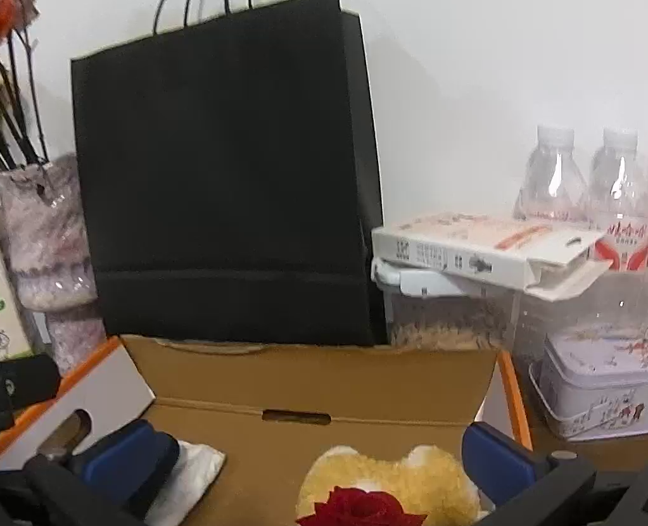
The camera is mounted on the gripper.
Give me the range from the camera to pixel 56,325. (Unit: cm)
Roughly 42.8 centimeters.
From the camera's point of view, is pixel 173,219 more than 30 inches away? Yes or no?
no
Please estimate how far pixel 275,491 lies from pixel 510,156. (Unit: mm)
Around 336 millimeters.
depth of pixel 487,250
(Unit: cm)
28.7 centimeters, roughly.
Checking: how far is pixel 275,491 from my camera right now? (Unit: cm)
Close to 29.4 centimeters.
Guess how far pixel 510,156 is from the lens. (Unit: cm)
About 39.2 centimeters from the camera.
